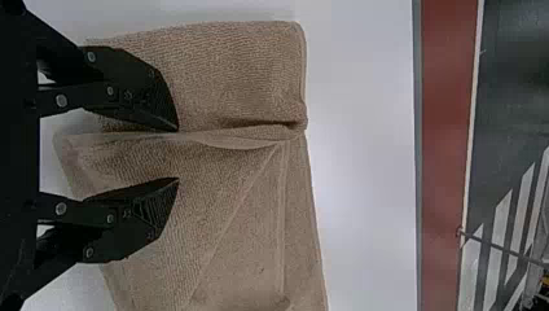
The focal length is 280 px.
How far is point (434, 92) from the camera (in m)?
2.06
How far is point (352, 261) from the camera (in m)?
0.41
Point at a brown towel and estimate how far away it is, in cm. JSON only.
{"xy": [231, 261], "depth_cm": 27.2}
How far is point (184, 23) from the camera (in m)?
0.21
